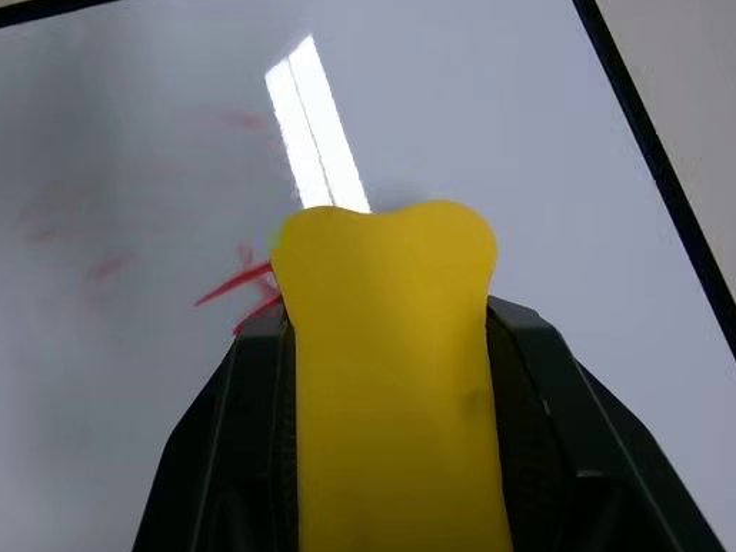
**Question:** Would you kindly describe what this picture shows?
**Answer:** A black gripper holds a yellow object, which looks like an eraser, over a shiny white board with a black edge and some red marks and smudges.

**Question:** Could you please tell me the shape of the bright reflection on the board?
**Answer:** The bright reflection is a long, slanted strip, roughly rectangular.

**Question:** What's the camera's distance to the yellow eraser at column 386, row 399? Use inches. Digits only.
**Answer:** 3.2

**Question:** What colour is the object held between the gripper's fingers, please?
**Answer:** The object held in the gripper is yellow.

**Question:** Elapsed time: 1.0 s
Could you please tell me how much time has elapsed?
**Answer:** 1.0 s

